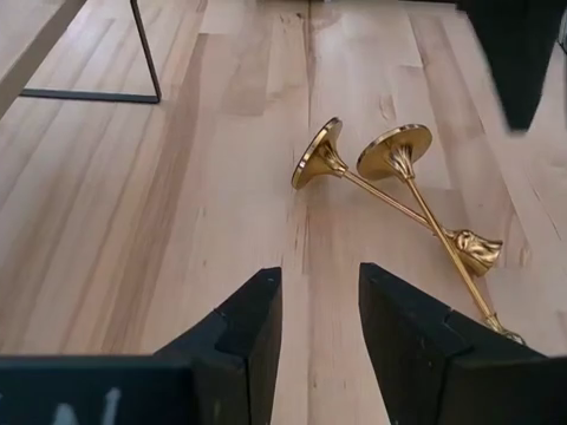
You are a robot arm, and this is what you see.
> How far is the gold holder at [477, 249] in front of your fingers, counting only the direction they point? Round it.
16 centimetres
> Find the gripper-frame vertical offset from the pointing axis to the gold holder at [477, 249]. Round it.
down: 6 centimetres
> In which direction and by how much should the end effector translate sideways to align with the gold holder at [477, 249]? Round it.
right: 13 centimetres
